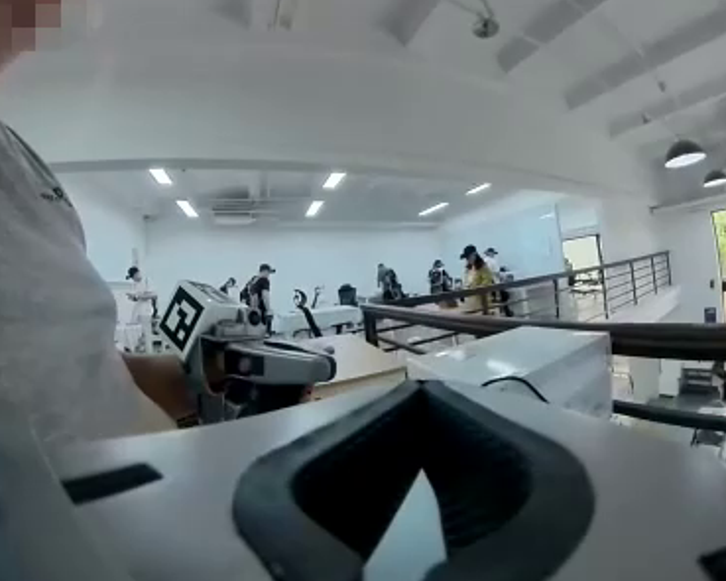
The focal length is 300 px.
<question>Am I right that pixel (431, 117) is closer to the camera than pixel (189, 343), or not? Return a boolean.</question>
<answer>False</answer>
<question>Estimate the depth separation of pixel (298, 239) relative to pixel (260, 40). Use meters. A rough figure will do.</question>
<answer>4.3</answer>
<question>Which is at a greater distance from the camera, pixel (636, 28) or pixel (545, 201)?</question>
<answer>pixel (545, 201)</answer>
